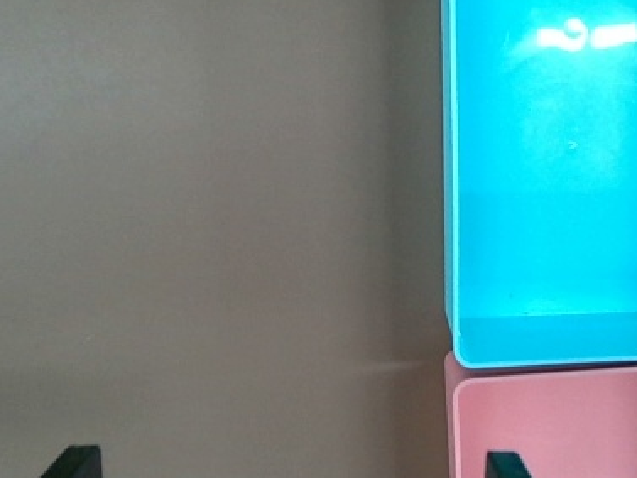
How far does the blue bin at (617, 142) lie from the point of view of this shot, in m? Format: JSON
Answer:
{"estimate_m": 0.557}
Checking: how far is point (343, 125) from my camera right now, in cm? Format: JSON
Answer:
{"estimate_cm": 56.1}
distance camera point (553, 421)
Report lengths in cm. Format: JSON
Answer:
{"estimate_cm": 59.2}
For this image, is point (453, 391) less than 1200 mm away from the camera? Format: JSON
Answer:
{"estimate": true}
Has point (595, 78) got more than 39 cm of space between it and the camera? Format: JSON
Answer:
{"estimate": true}
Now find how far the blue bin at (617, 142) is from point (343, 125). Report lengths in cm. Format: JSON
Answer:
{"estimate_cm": 23.9}
